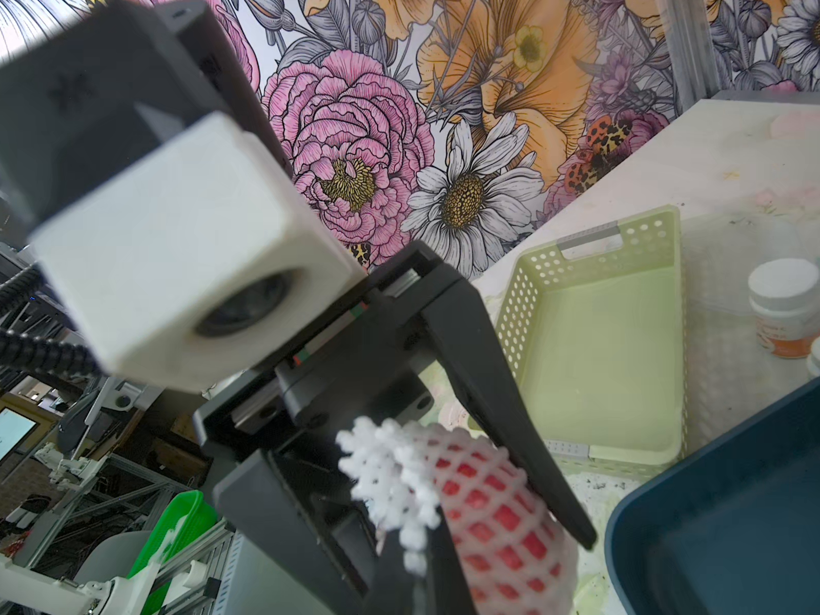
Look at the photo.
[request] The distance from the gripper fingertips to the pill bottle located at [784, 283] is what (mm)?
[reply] about 361 millimeters
